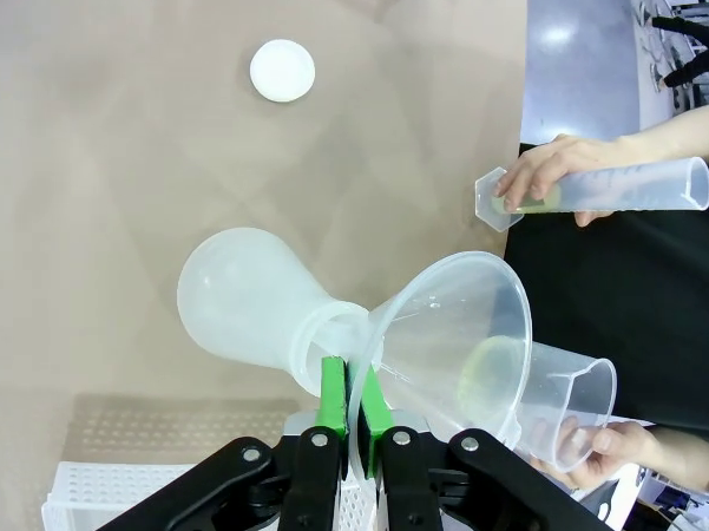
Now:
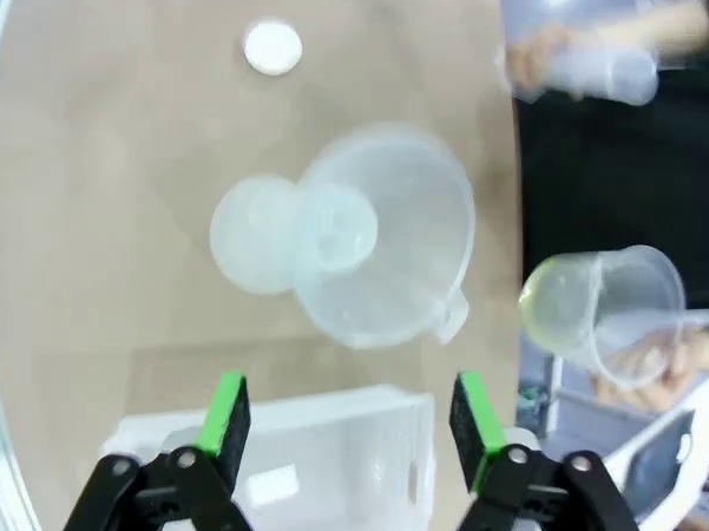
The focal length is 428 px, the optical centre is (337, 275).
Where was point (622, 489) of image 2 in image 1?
out of view
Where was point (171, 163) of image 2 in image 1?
[145, 190]
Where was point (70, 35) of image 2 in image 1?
[54, 10]
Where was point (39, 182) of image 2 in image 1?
out of view
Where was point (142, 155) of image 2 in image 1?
[112, 174]
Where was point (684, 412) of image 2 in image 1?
[608, 482]
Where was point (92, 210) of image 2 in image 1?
[46, 231]
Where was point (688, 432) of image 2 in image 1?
[607, 501]
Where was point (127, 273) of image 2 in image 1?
[78, 310]
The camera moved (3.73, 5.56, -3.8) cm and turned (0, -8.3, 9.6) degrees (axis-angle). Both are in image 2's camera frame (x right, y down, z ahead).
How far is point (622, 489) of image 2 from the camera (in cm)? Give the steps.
Same point in image 1: out of view, so can't triangulate
Depth ≈ 70.6 cm
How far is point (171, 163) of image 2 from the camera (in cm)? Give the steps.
Same point in image 1: (145, 190)
Lens distortion: too large to triangulate
Depth ≈ 34.4 cm
